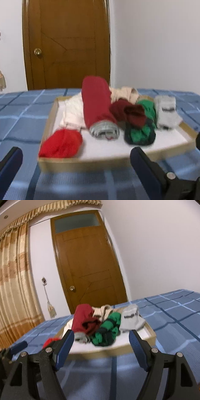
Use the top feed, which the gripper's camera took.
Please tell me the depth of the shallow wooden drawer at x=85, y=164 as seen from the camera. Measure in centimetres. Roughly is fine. 16
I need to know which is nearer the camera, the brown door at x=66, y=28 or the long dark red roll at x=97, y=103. long dark red roll
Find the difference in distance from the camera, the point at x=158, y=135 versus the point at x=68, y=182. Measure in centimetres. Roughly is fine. 11
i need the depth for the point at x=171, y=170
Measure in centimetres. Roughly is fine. 17
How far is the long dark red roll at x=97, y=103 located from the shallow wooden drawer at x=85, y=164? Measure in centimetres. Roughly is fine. 12
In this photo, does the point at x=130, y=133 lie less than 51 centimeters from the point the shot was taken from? yes
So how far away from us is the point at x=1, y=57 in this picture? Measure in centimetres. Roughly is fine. 86
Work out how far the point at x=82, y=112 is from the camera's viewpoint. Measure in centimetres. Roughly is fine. 26
